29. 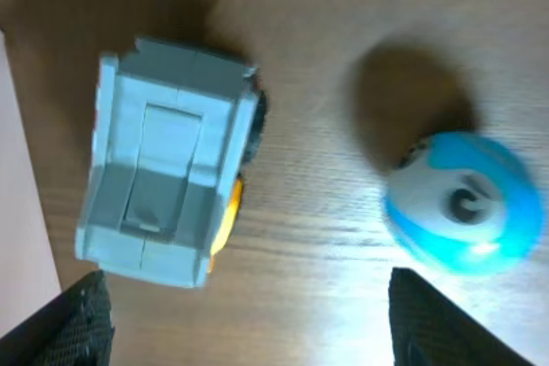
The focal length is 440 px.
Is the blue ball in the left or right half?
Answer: right
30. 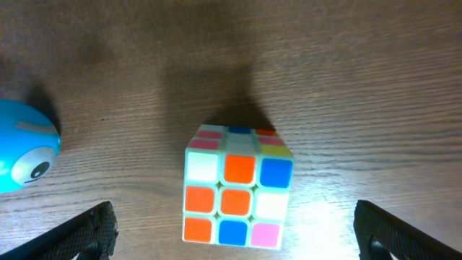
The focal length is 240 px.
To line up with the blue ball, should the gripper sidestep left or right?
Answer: left
